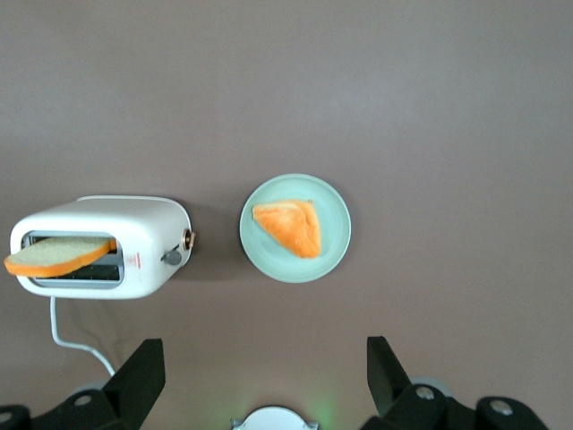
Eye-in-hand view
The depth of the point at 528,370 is 27 inches.
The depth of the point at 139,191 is 25 inches.
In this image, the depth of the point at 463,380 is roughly 28 inches.
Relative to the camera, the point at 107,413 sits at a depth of 3 inches.
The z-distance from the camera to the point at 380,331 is 27 inches.
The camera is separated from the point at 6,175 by 25 inches.
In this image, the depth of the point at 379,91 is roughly 23 inches.
